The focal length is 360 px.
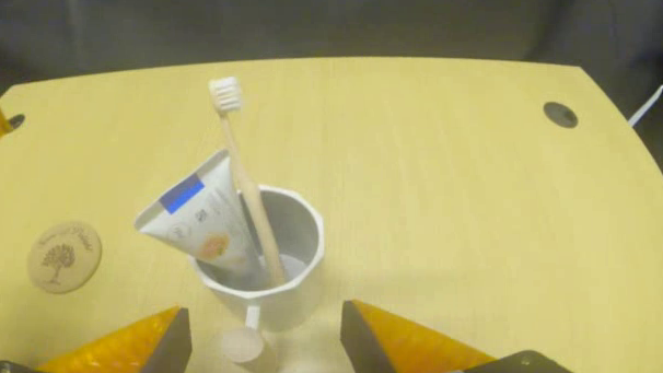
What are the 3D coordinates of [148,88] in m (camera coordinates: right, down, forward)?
(-0.279, -0.170, 0.466)

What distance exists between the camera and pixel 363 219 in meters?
0.312

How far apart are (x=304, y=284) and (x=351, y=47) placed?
0.456 meters

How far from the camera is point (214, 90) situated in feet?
0.575

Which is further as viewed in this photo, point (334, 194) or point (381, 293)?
point (334, 194)

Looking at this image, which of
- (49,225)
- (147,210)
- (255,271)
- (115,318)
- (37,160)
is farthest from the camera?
(37,160)

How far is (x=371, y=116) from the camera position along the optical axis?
408mm

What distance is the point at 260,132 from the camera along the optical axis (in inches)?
15.43

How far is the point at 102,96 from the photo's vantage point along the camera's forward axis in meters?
0.454

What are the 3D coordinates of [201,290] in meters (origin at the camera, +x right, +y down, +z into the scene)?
(-0.102, 0.100, 0.265)

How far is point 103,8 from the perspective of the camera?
450 mm

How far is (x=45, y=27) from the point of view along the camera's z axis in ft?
1.508

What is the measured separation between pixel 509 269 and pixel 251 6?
0.520 metres

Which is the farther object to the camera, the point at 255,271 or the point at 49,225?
the point at 49,225

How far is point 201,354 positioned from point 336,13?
51.7 centimetres

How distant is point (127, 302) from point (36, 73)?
697 mm

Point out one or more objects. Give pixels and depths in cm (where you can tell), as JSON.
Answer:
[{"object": "white cup", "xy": [270, 296], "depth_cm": 17.3}, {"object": "desk", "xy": [488, 204], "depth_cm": 31.8}, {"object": "toothbrush", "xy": [245, 176]}, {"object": "toothpaste", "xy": [205, 220], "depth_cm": 14.0}, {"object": "round coaster", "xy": [65, 255], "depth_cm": 26.8}]

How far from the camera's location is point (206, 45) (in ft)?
1.702
